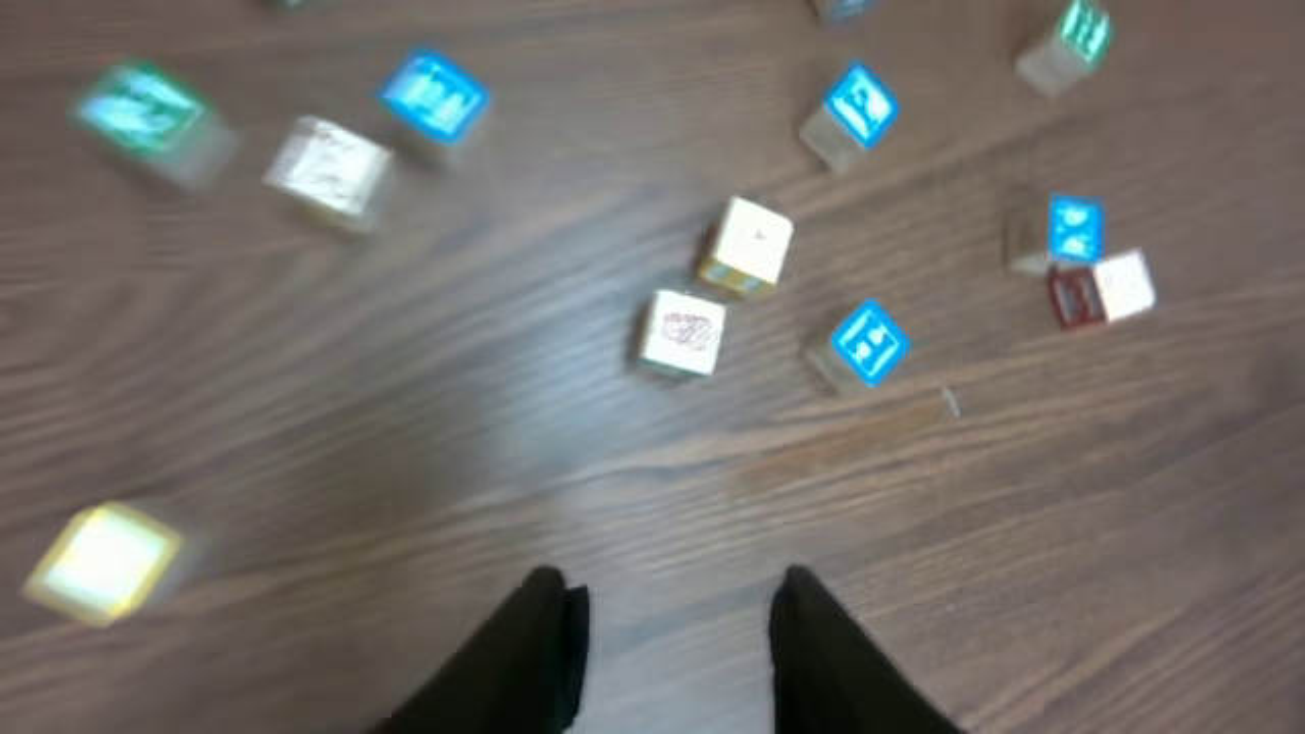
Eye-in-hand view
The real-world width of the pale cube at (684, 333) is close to 1.4 inches.
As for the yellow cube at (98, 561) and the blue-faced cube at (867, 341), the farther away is the blue-faced cube.
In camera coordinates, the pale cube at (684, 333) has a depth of 11.0 inches.
